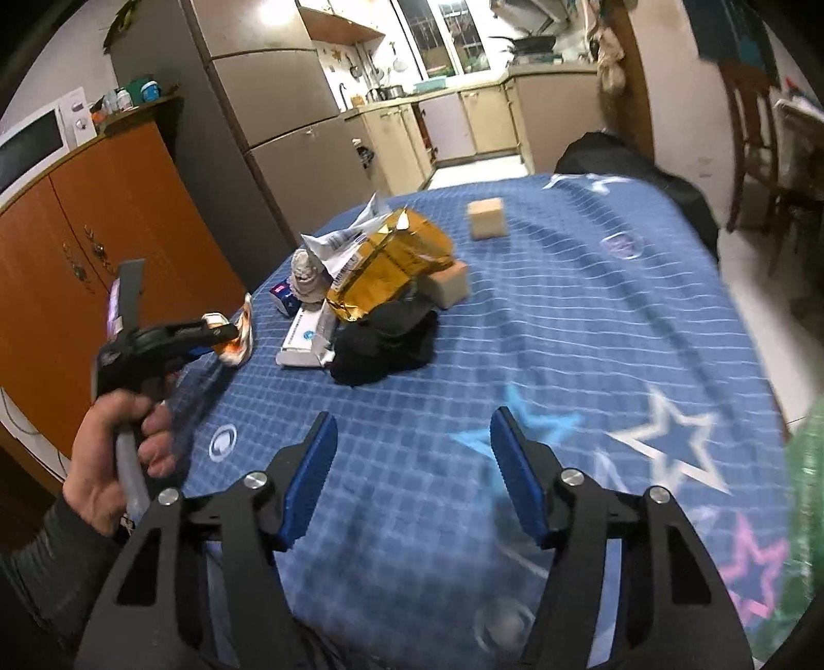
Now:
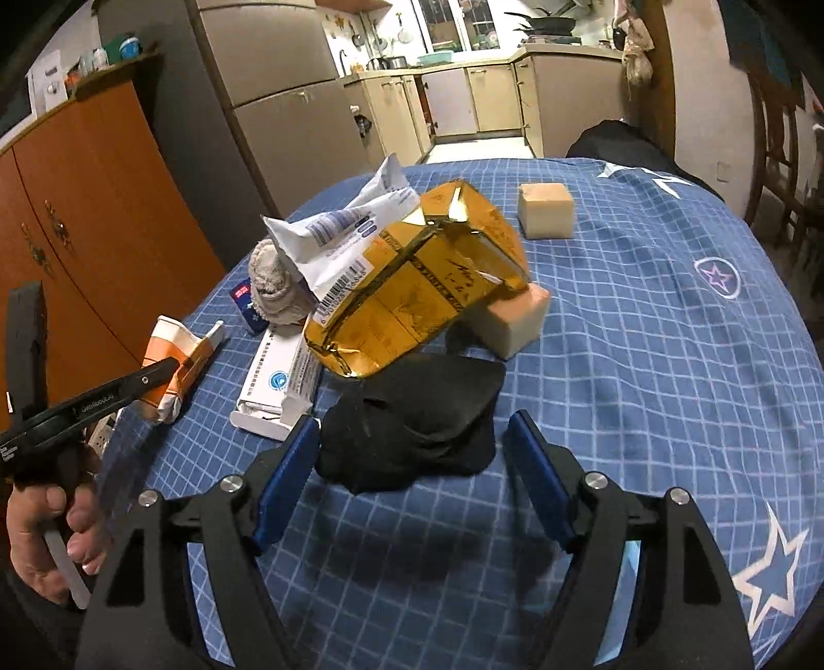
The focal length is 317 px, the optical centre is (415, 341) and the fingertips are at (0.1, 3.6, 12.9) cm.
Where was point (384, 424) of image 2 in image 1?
[367, 333]
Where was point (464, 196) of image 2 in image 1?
[407, 214]
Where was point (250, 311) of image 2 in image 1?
[287, 298]
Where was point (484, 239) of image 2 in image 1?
[419, 237]
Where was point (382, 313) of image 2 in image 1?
[369, 283]
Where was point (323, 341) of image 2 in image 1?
[337, 300]
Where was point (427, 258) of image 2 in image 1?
[390, 250]
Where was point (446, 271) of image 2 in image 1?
[401, 256]
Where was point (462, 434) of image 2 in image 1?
[409, 335]
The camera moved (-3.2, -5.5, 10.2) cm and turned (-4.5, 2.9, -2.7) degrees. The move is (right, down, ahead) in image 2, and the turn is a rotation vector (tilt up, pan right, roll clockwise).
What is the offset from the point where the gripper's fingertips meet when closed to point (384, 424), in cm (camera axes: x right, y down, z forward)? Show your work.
In image 1: (367, 333)
Lens distortion: small
With the camera's turn undone = (367, 333) rotated by (4.5, -2.9, 2.7) degrees = (351, 305)
Disparity in y = 305 - 424 = -119 px
Pixels from centre = 305 - 341 = -36 px
Depth = (focal length * move down - pixels from centre * move ahead) / disparity = (317 * (-5.5) - (-36) * 10.2) / (-119) = (-1743.5 - (-367.2)) / (-119) = -1376.3 / (-119) = 11.6 cm
Right of the camera = (x - centre x) * depth / focal length = (384 - 415) * 11.6 / 317 = -1.1 cm
Down from the camera = (y - centre y) * depth / focal length = (424 - 341) * 11.6 / 317 = 3.0 cm
Offset = (right, down, depth) - fingertips = (-1.1, 3.0, 11.6) - (0.1, 3.6, 12.9) = (-1.2, -0.6, -1.3) cm
Would the fingertips close on that exact spot? yes
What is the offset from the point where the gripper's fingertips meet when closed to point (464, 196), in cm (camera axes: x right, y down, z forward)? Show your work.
In image 1: (407, 214)
Lens distortion: small
With the camera's turn undone = (407, 214) rotated by (4.5, -2.9, 2.7) degrees = (397, 183)
Disparity in x = 397 - 464 = -67 px
Pixels from centre = 397 - 415 = -18 px
Depth = (focal length * move right - pixels from centre * move ahead) / disparity = (317 * (-3.2) - (-18) * 10.2) / (-67) = (-1014.4 - (-183.6)) / (-67) = -830.8 / (-67) = 12.4 cm
Right of the camera ~ 2.1 cm
Down from the camera ~ -6.3 cm
Offset = (right, down, depth) - fingertips = (2.1, -6.3, 12.4) - (0.1, 3.6, 12.9) = (2.0, -9.9, -0.5) cm
Would the fingertips close on that exact spot? no
